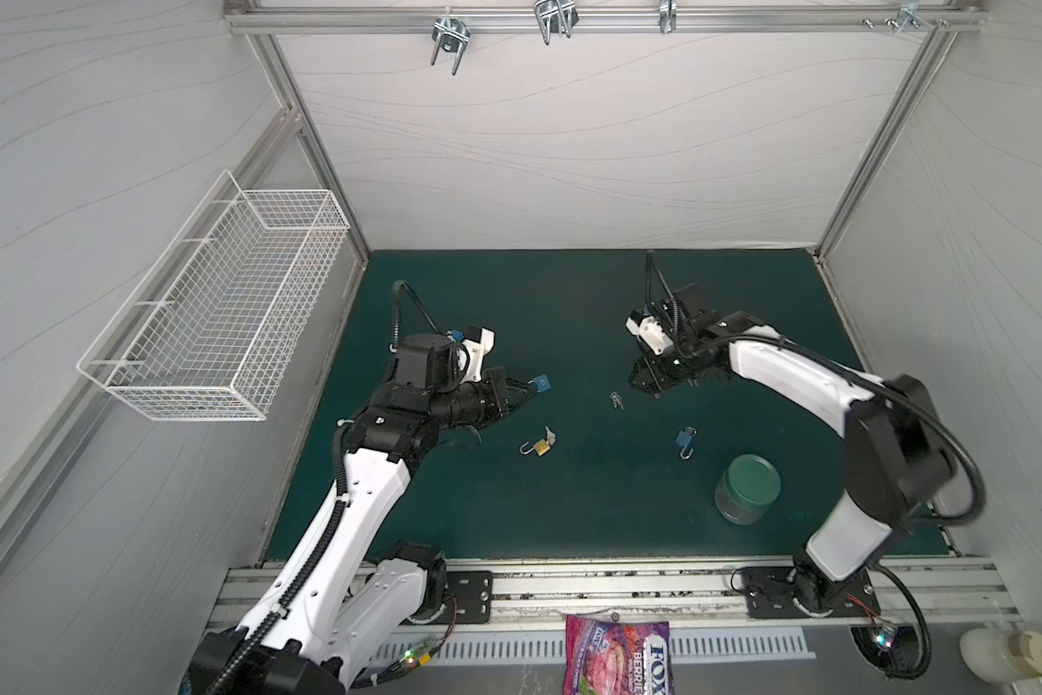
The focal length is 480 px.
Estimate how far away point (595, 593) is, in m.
0.770
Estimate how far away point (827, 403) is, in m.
0.521
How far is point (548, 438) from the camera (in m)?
0.915
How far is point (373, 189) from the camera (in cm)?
112.7
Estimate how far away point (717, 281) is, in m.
1.203
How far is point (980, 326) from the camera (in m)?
0.803
